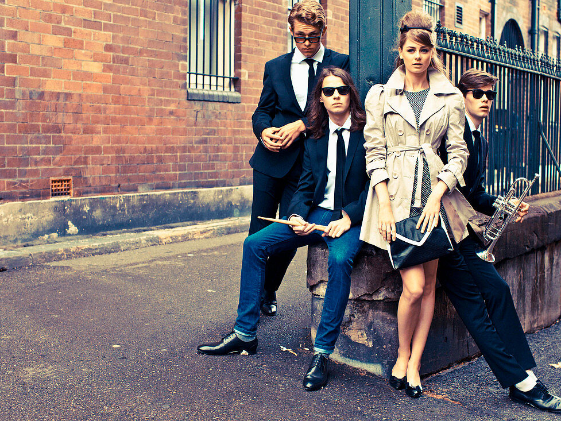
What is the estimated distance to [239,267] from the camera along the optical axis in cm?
661

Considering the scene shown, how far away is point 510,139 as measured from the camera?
4.90 m

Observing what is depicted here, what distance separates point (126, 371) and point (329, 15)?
9.20 m

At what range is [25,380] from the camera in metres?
3.45

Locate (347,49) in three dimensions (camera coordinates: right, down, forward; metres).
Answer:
(1.24, -3.00, 12.28)

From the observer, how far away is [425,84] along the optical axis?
3.37 meters

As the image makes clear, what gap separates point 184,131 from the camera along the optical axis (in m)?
9.23

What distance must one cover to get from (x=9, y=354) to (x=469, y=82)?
3045mm

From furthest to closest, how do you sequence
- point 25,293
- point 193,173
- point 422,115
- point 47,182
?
point 193,173
point 47,182
point 25,293
point 422,115

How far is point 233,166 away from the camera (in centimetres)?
1005

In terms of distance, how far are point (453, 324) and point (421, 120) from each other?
4.37 ft

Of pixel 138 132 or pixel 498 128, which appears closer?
pixel 498 128

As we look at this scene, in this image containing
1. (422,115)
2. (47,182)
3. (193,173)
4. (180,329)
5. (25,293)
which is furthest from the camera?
(193,173)

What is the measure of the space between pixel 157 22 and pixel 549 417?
23.6 feet

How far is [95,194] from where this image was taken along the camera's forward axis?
8143 millimetres

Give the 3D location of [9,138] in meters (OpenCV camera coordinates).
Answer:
(-2.93, -0.78, 7.19)

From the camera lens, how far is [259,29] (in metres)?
10.3

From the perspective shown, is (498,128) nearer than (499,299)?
No

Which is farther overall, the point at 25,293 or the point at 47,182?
the point at 47,182

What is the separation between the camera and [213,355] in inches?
152

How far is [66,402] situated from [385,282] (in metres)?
1.72

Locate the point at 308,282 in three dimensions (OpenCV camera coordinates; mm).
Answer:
(165, 428, 3941)

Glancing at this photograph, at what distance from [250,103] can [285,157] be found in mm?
6166
